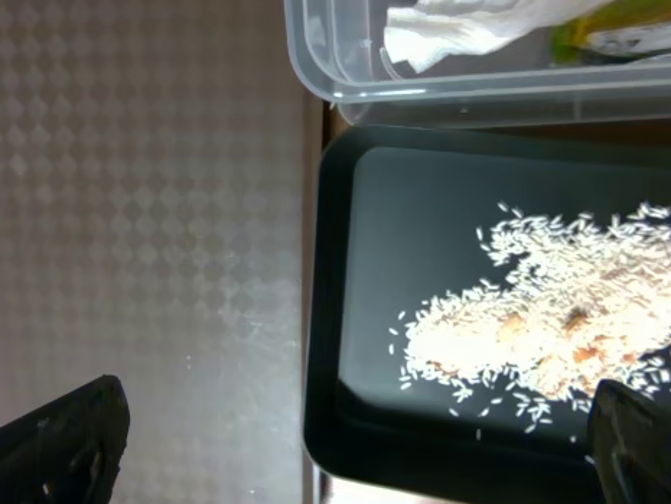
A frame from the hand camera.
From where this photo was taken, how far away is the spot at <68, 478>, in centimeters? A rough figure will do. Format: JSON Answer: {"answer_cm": 8}
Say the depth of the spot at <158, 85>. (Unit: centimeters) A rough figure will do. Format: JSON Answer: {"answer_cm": 27}
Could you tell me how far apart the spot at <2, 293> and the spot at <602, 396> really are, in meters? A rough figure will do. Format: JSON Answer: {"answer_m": 0.37}
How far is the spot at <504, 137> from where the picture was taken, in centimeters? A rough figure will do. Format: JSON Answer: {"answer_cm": 23}
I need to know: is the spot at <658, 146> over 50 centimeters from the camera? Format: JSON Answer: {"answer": false}
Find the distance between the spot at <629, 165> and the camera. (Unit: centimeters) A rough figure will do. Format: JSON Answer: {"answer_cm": 22}
